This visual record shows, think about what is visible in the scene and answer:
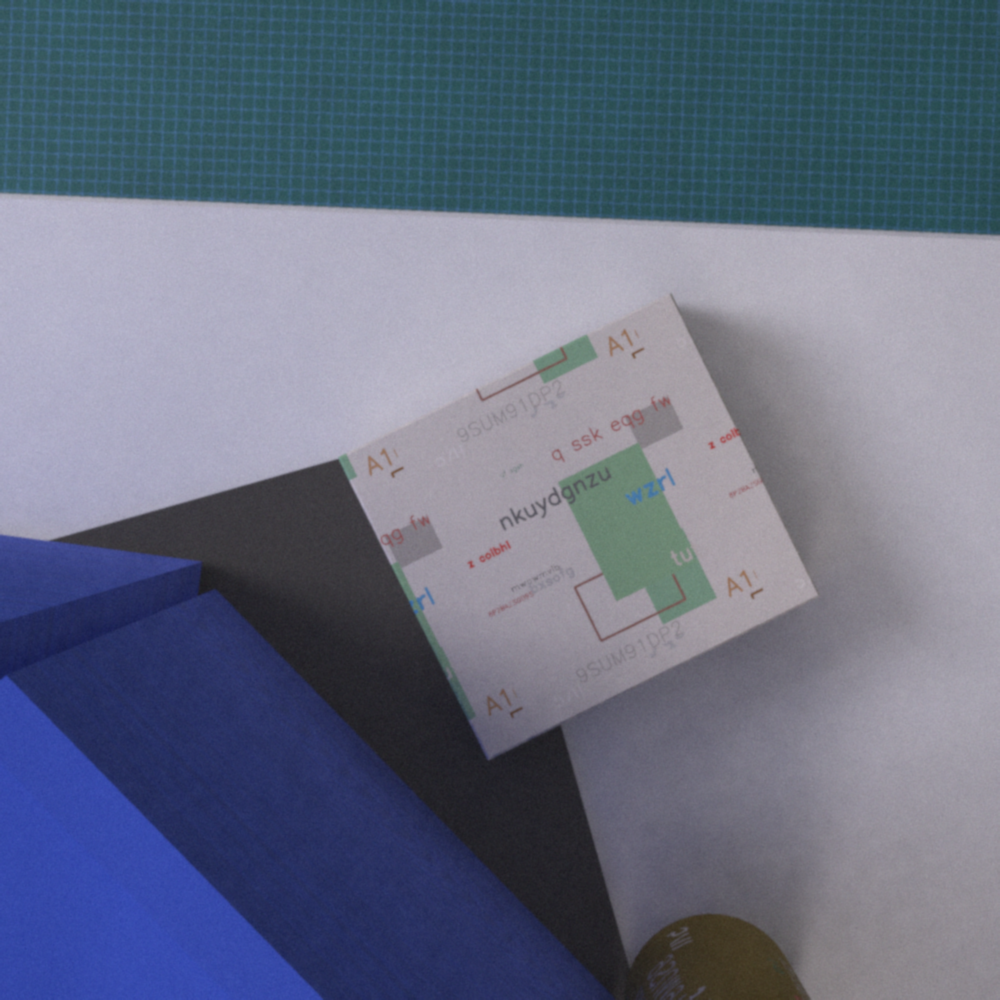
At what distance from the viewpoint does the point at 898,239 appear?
643 mm

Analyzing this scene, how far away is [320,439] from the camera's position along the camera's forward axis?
64.4cm

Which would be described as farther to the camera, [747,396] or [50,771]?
[747,396]

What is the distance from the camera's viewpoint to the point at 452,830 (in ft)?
2.111

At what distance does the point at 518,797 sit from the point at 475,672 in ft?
0.190

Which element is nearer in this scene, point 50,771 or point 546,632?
point 50,771

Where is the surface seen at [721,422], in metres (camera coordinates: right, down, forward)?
(0.074, -0.026, 0.612)

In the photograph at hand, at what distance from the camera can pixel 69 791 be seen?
37.0cm

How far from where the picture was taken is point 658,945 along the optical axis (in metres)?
0.623

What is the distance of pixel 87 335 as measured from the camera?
64.3 cm

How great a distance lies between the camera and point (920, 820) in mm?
646

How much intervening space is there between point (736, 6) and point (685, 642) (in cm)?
98.5

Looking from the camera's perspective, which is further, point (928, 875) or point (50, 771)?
point (928, 875)

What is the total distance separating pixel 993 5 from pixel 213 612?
43.19 inches

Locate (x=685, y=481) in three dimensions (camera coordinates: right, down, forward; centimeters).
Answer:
(6.2, -0.6, 61.2)

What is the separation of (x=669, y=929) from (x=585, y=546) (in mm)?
138

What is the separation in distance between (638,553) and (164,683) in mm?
195

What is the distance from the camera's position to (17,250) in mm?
643

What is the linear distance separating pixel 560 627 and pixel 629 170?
3.042 feet

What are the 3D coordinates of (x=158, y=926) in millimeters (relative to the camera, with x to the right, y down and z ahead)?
(-69, 87, 371)

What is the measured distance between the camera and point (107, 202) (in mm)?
642
